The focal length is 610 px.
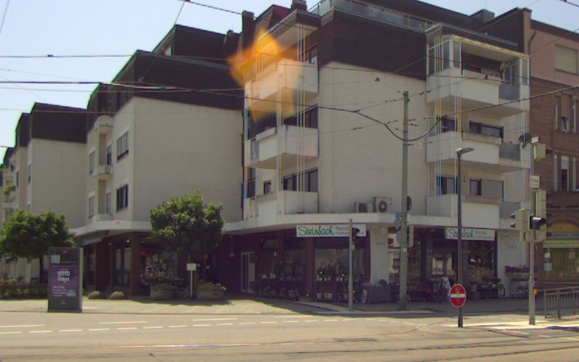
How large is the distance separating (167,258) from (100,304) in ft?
32.3

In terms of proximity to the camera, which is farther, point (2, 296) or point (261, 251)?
point (261, 251)

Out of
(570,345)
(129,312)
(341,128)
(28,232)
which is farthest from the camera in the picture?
(28,232)

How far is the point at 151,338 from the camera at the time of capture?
41.4ft

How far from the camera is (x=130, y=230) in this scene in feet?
106

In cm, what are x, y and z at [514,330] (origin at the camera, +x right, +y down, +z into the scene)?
(530, 337, 1383)

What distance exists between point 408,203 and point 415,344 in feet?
57.3

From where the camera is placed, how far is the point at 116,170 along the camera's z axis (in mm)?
35330

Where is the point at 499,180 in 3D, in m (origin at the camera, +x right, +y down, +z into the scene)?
(10.97, -0.03, 31.37)

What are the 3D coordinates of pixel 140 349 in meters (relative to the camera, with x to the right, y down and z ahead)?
(-2.64, 2.88, 10.76)

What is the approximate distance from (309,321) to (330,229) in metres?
9.53

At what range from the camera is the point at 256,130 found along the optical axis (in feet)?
93.5

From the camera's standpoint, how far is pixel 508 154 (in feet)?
96.9

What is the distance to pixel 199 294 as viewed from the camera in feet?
89.9

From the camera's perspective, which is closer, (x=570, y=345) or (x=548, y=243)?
(x=570, y=345)

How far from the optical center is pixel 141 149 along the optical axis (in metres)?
33.0

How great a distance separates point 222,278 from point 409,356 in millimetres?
25255

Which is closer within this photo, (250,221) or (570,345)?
(570,345)

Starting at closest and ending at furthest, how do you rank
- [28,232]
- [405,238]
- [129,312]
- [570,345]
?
[570,345], [129,312], [405,238], [28,232]

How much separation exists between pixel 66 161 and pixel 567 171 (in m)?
33.2

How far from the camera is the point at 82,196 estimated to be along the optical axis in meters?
44.7

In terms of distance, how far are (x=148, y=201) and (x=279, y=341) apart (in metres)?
22.2

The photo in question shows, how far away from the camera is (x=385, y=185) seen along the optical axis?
27725mm
